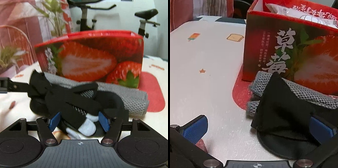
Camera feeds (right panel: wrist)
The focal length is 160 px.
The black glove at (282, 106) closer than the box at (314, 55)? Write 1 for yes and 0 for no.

1

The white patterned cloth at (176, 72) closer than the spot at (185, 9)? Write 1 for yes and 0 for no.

1

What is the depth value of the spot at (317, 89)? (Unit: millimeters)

Depth: 271mm.

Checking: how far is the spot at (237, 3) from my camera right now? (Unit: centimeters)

Estimated at 88.2cm.

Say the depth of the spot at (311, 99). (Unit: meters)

Estimated at 0.223m.

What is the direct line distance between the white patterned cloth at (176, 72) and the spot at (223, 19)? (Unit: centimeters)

32.8cm or so.

